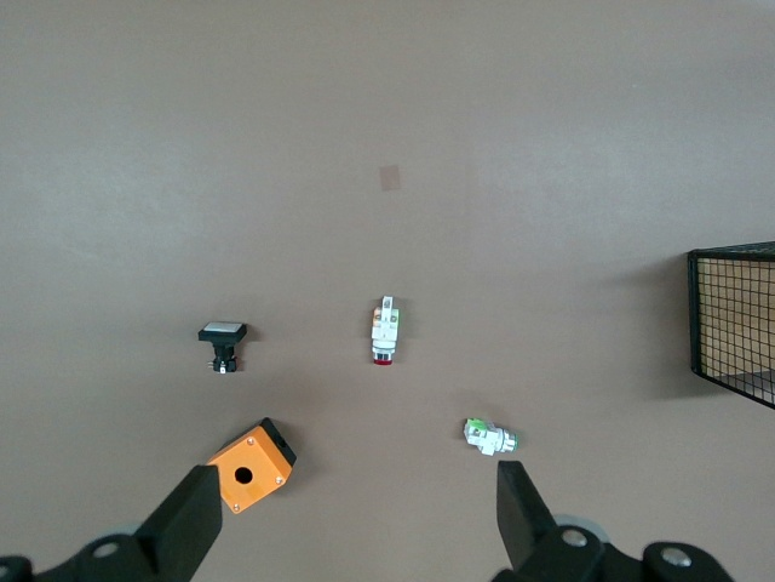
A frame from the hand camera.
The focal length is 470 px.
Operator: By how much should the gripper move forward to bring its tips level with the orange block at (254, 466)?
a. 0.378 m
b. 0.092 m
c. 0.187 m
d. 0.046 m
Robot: a
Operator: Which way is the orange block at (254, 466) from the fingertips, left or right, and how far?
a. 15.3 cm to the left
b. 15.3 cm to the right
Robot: a
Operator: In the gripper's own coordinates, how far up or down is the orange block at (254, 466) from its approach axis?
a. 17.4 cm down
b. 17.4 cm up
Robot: a
